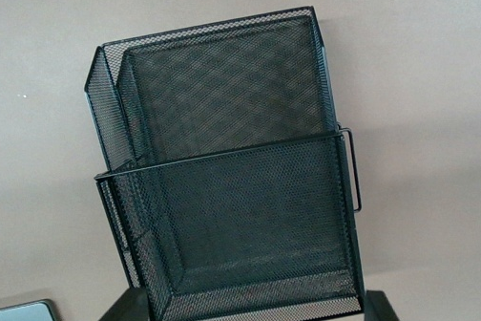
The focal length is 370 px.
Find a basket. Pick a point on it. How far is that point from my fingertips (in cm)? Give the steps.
Where the fingertips would meet: pixel (259, 299), depth ≈ 16.4 cm
Basket: pixel (225, 187), depth ≈ 52.0 cm
Ahead = object depth − fingertip depth = 52.0 − 16.4 = 35.6 cm
Right of the fingertips ≈ -7.1 cm
Down from the fingertips ≈ -2.8 cm
Total distance = √(ahead² + right² + down²) = √(35.6² + (-7.1)² + (-2.8)²) = 36.4 cm
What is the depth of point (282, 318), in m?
0.409
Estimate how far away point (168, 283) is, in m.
0.483
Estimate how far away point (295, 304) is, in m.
0.425
